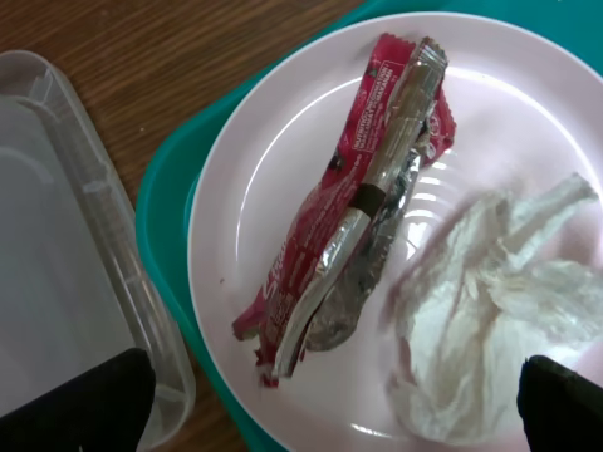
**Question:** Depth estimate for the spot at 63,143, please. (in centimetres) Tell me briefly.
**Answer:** Estimated at 20.8 cm.

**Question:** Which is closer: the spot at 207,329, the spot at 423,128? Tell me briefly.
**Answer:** The spot at 423,128, I think.

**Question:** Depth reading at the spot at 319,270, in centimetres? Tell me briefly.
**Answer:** Around 13.3 cm.

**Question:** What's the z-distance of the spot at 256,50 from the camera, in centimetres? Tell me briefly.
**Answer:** It's 19.3 cm away.

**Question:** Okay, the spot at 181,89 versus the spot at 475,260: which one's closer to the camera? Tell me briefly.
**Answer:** The spot at 475,260 is closer.

